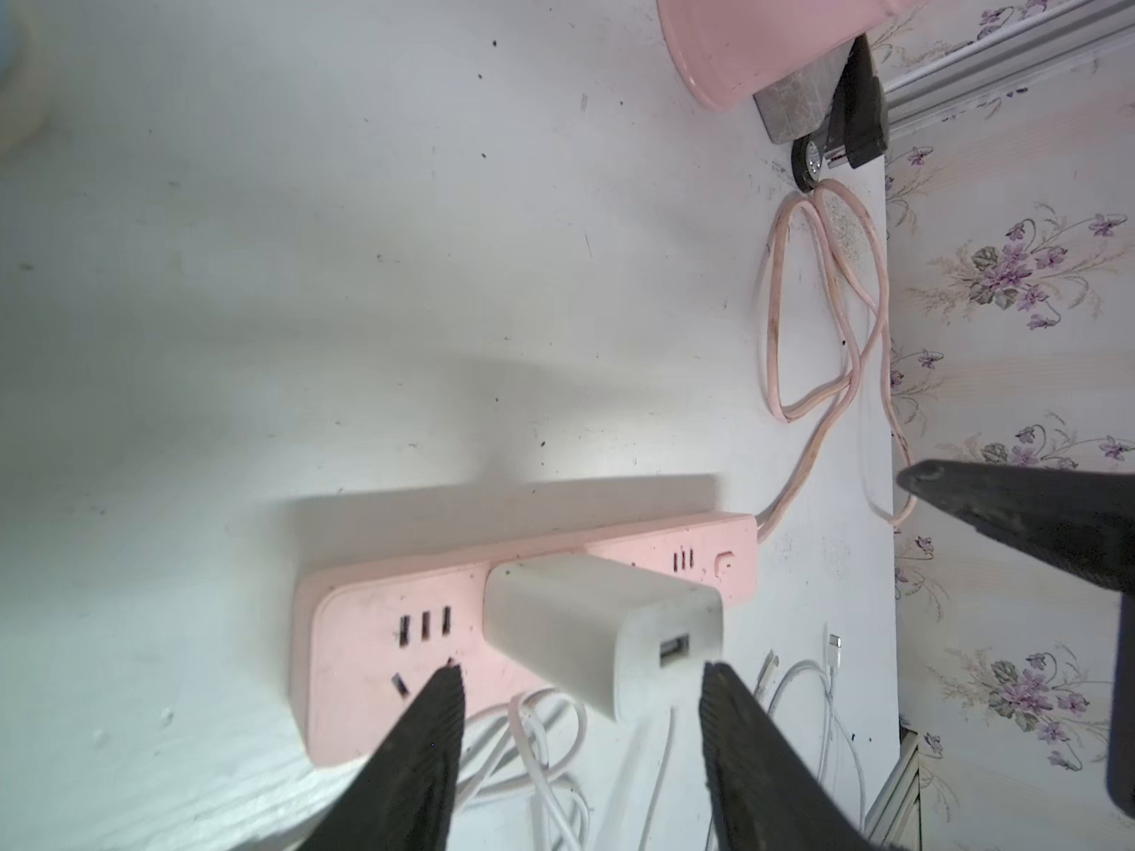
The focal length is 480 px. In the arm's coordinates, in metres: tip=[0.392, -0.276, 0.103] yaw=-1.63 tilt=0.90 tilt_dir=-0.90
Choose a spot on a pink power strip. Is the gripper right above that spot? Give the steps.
Pink power strip: pixel (384, 618)
Going straight down, the gripper lands at: (440, 614)
Gap right in the image ≈ -0.016 m
Gap up in the image ≈ 0.002 m
Image right, in the arm's axes = (cos(yaw), sin(yaw)) = (cos(-1.63), sin(-1.63)) = (-0.059, -0.998)
Image up, in the arm's axes = (-sin(yaw), cos(yaw)) = (0.998, -0.059)
Move = gap right × image right + gap up × image up = -0.016 × (-0.059, -0.998) + 0.002 × (0.998, -0.059) = (0.003, 0.016) m
Goal = tip + move = (0.392, -0.276) + (0.003, 0.016) = (0.395, -0.260) m
Distance to move = √(0.003² + 0.016²) = 0.016 m
Lined up (within 0.02 m)? 0.016 < 0.02, so yes
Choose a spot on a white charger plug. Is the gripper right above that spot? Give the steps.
White charger plug: pixel (616, 630)
Going straight down, the gripper lands at: (440, 614)
Gap right in the image ≈ 0.017 m
Gap up in the image ≈ 0.005 m (measured in the arm's xy plane; from this camera angle, the point appears below the landing spot)
Image right, in the arm's axes = (cos(yaw), sin(yaw)) = (cos(-1.63), sin(-1.63)) = (-0.059, -0.998)
Image up, in the arm's axes = (-sin(yaw), cos(yaw)) = (0.998, -0.059)
Move = gap right × image right + gap up × image up = 0.017 × (-0.059, -0.998) + 0.005 × (0.998, -0.059) = (0.004, -0.017) m
Goal = tip + move = (0.392, -0.276) + (0.004, -0.017) = (0.396, -0.293) m
Distance to move = √(0.004² + (-0.017)²) = 0.017 m
Lined up (within 0.02 m)? 0.017 < 0.02, so yes
